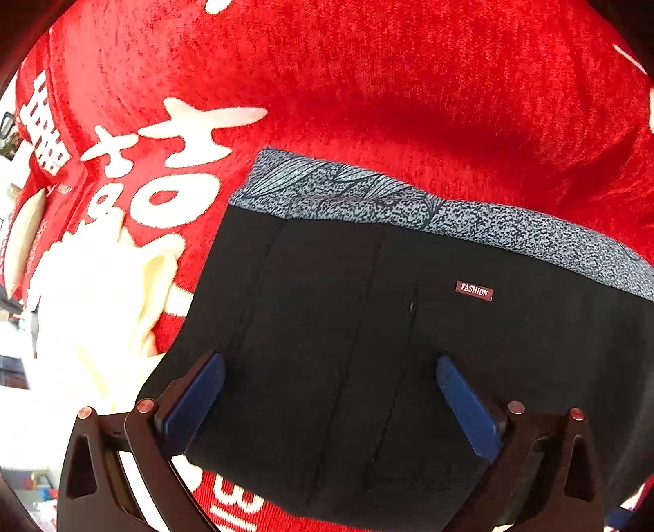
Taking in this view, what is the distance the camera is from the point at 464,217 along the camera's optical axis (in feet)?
0.388

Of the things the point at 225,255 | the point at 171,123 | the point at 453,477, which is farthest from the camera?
the point at 171,123

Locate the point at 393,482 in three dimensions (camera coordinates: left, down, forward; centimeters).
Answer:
(-3.1, 9.8, 8.9)

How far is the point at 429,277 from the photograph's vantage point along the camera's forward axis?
12.3 cm

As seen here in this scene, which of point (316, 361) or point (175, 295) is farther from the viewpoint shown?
point (175, 295)

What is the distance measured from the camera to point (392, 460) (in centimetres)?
9.4

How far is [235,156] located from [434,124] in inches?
6.80

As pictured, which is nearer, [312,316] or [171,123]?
[312,316]

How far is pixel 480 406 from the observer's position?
0.220 ft

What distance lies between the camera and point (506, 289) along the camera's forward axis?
11.3 centimetres

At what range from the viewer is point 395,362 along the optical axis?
0.113 metres

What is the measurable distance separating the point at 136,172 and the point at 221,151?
136 millimetres

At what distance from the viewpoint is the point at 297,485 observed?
9.3 centimetres

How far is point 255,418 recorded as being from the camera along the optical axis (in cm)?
11.0

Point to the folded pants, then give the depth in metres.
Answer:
[368, 327], 0.121 metres

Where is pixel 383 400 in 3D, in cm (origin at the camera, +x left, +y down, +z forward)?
(-2.5, 5.7, 10.7)

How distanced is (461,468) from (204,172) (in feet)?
0.959
